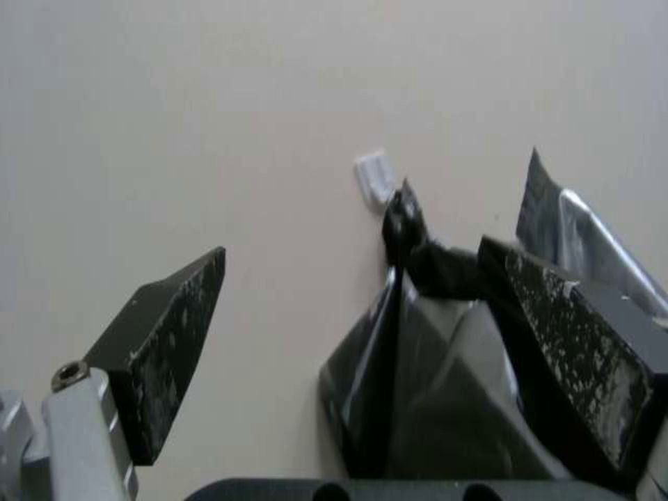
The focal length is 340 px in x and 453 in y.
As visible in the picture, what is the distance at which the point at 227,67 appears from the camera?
0.375 meters

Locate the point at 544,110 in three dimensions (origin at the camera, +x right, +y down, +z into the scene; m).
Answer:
(0.333, -0.168, 0.534)

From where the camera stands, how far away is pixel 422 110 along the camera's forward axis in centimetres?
45.1

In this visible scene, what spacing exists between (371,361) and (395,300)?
2.31 inches

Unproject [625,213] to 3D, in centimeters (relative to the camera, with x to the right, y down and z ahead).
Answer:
(48.1, -4.8, 55.7)

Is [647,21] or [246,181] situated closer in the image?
[246,181]

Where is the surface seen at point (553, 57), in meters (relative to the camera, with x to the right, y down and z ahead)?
(0.368, -0.245, 0.565)

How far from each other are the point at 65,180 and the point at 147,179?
0.067m

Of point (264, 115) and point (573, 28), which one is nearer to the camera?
point (264, 115)

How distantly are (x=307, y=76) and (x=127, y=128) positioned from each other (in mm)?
197

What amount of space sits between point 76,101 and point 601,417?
16.36 inches

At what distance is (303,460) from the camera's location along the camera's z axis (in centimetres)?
32.3

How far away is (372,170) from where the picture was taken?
40.5 centimetres

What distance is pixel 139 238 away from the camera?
317mm

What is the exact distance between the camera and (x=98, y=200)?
31.2 centimetres

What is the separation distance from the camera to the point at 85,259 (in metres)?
0.301

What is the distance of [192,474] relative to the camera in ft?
0.964

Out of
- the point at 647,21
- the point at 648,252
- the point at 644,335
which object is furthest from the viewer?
the point at 647,21

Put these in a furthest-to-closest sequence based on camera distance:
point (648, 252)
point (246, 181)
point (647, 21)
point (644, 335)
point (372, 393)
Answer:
point (647, 21) > point (648, 252) > point (246, 181) > point (372, 393) > point (644, 335)

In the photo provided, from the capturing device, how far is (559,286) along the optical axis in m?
0.095

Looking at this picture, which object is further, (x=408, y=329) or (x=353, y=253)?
(x=353, y=253)

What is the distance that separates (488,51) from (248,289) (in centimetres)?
44.5

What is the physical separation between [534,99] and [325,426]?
19.24 inches
